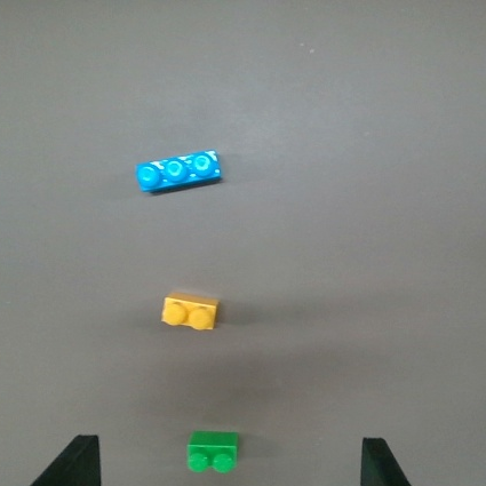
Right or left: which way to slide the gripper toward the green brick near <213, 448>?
Left.
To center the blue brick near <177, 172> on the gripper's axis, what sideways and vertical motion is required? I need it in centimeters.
8.6 centimeters left, 15.5 centimeters up.
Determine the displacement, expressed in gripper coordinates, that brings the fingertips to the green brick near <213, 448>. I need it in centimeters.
5.3 centimeters left, 19.6 centimeters down, 39.9 centimeters forward.
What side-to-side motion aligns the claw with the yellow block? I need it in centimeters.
8.3 centimeters left.
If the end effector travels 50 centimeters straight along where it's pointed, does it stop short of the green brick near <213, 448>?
No.
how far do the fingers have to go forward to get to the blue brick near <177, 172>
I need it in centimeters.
36.0 centimeters.
